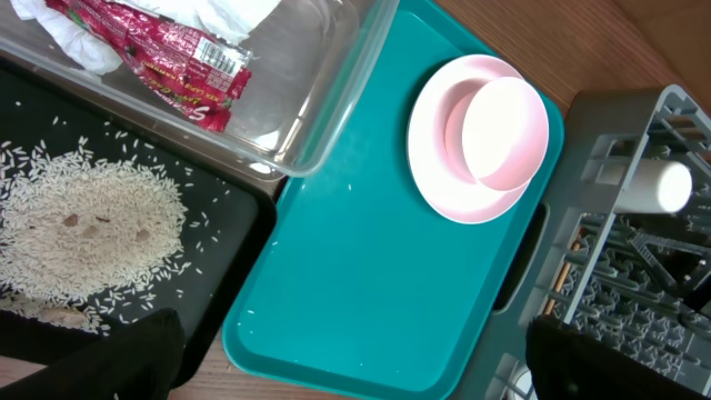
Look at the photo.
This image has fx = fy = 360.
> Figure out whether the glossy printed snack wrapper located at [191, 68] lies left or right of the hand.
Left, that's it.
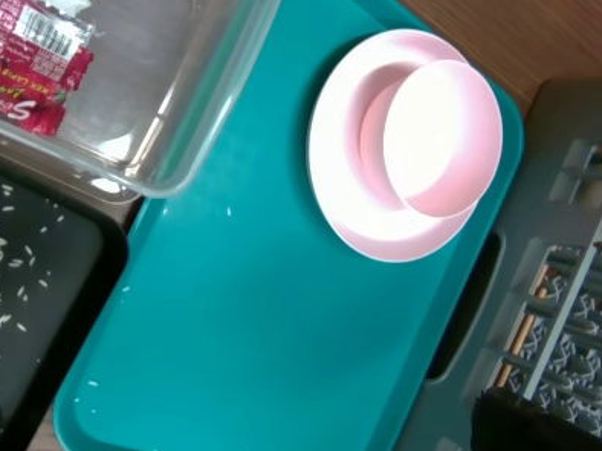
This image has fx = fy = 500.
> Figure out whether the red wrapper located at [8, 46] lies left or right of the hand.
Left, that's it.
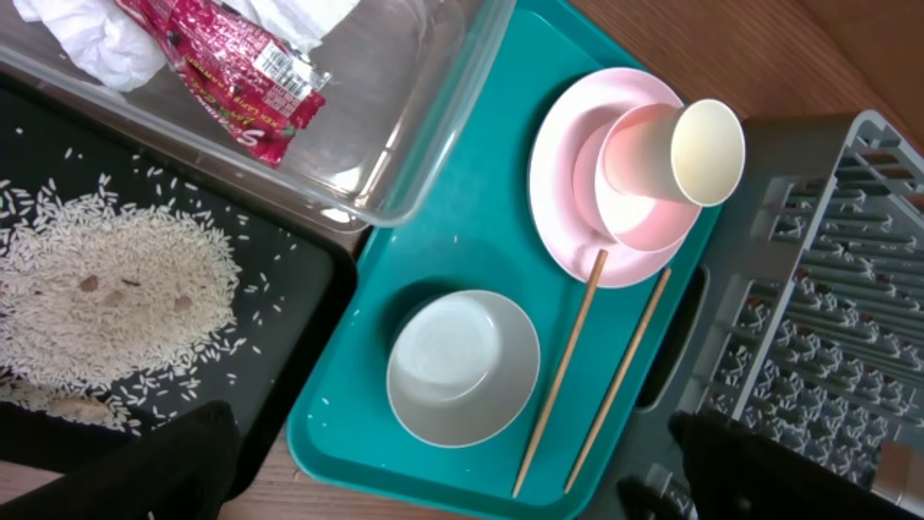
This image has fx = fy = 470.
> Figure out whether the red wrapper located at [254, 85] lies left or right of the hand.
Left, that's it.
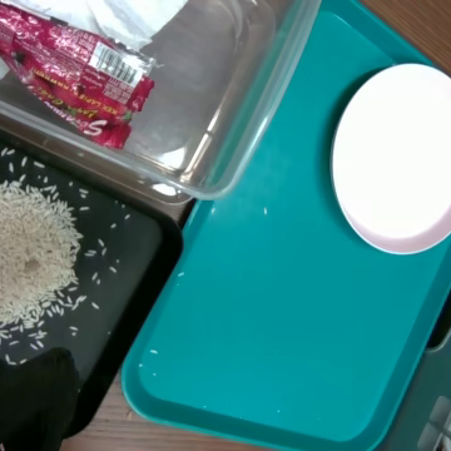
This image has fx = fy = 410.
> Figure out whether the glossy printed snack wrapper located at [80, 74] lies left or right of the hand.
Left, that's it.
